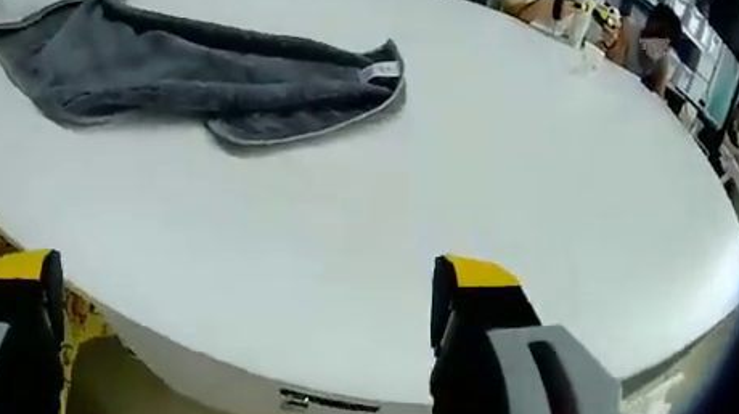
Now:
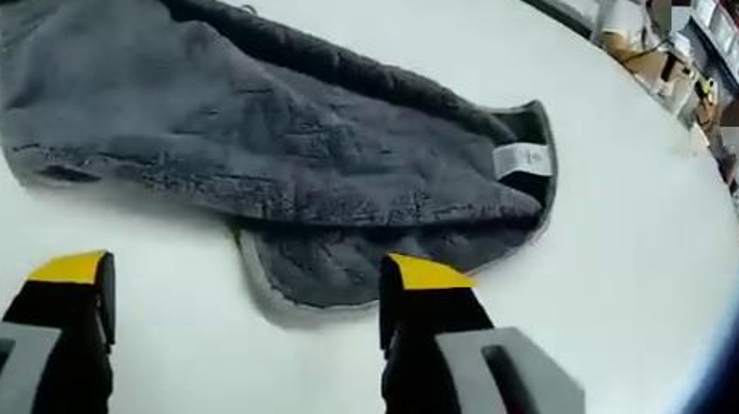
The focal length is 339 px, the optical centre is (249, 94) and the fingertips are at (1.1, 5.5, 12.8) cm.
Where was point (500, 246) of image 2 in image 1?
[361, 112]
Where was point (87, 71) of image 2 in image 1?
[93, 65]
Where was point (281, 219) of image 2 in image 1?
[228, 107]
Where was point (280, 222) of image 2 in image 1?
[228, 110]
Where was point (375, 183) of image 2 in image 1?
[277, 87]
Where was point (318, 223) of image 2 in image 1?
[247, 108]
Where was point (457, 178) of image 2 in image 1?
[329, 83]
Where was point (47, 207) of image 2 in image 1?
[85, 135]
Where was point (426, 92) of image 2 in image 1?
[310, 47]
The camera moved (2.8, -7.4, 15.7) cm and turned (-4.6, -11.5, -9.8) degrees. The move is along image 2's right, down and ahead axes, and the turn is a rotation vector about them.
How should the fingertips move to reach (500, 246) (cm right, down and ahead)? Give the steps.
Same point in image 1: (361, 112)
Lens distortion: too large to triangulate
Depth ≈ 15.0 cm
Right of the camera ≈ 15.4 cm
Down from the camera ≈ 9.4 cm
From the fingertips = (right, down, depth) - fingertips = (15.4, 9.4, 15.0) - (1.1, 5.5, 12.8) = (14.3, 3.9, 2.2) cm
Would the fingertips close on that exact spot? no
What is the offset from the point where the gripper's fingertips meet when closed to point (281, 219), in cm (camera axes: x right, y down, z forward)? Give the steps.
Same point in image 1: (228, 107)
Lens distortion: small
Corrected for the turn = (228, 107) rotated by (4.6, 11.5, 9.8) degrees = (296, 82)
Disparity in y = 82 - 219 = -137 px
Pixels from centre = 82 - 94 = -12 px
Depth = (focal length × move down - pixels from centre × move ahead) / disparity = (339 × (-7.4) - (-12) × 15.7) / (-137) = (-2508.6 - (-188.4)) / (-137) = -2320.2 / (-137) = 16.9 cm
Right of the camera ≈ 1.7 cm
Down from the camera ≈ 6.6 cm
From the fingertips = (right, down, depth) - fingertips = (1.7, 6.6, 16.9) - (1.1, 5.5, 12.8) = (0.6, 1.1, 4.1) cm
Would the fingertips close on that exact spot? no
